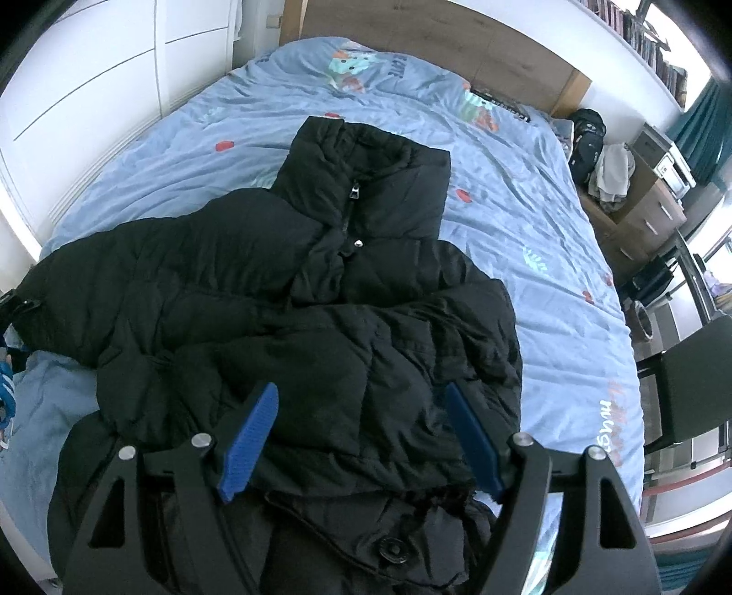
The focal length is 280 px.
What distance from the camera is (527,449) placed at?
6.5cm

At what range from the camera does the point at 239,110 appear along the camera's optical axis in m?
0.55

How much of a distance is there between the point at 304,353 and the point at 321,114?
0.64 meters

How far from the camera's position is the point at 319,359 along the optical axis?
213mm

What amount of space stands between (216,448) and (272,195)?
1.085ft

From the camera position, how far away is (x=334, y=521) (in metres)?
0.17

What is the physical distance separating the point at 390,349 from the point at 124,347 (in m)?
0.27

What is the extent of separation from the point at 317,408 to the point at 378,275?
168 mm

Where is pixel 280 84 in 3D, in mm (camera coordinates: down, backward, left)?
(-718, -665, 262)

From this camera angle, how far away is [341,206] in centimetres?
34.8

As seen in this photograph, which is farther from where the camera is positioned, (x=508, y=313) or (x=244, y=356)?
(x=508, y=313)

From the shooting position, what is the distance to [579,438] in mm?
311

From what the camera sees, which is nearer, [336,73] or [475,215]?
[475,215]

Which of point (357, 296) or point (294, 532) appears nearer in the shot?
point (294, 532)

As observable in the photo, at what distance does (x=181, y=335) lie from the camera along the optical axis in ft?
0.80

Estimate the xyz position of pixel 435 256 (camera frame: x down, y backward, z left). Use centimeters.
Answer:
(-6.2, -33.2, -9.0)

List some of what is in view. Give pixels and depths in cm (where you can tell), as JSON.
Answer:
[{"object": "black chair", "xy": [686, 375]}, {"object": "black backpack", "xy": [587, 137]}, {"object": "wooden headboard", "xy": [457, 36]}, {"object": "black puffer jacket", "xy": [320, 284], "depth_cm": 30.0}, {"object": "blue printed bedsheet", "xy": [525, 206], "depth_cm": 57.7}]

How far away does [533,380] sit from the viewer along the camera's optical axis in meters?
0.35
